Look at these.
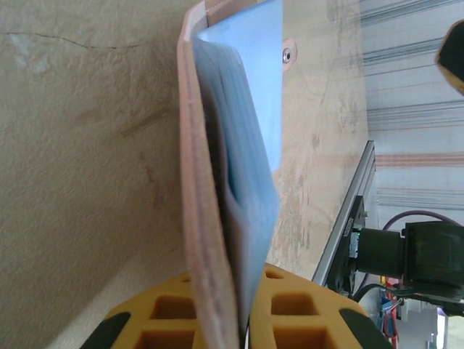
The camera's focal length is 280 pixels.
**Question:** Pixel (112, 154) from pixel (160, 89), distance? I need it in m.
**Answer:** 0.036 m

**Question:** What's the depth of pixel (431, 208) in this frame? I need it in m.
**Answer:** 0.638 m

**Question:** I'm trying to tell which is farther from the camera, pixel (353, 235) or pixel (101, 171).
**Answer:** Pixel (353, 235)

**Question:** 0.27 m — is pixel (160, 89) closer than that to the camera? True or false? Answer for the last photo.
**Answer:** True

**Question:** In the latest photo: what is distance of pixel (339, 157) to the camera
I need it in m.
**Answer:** 0.373 m

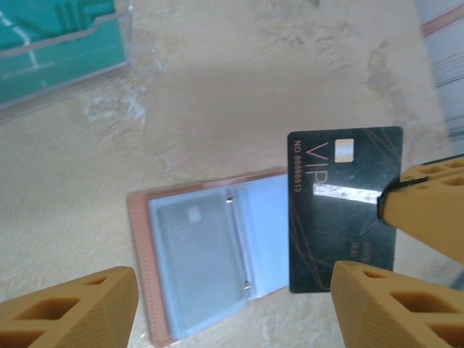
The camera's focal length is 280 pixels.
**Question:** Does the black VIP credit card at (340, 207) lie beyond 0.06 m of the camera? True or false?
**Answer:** True

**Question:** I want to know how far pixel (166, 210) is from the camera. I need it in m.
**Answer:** 0.200 m

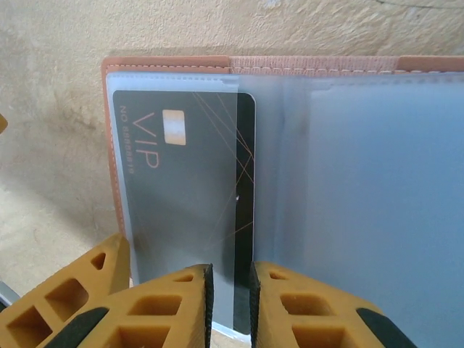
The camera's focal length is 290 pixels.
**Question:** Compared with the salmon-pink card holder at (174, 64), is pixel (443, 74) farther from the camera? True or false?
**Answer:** False

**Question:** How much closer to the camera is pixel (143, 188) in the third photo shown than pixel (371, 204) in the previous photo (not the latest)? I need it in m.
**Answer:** 0.029 m

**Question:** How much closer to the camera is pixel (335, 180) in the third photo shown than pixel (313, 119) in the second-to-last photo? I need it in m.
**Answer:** 0.238 m

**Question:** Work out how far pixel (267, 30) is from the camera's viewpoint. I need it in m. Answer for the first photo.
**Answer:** 0.117 m

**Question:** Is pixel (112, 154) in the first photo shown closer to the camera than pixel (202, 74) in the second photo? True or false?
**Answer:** True

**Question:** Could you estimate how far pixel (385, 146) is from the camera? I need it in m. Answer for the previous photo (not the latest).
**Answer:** 0.132 m

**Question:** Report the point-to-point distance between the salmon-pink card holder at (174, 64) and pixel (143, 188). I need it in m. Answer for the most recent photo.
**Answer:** 0.047 m

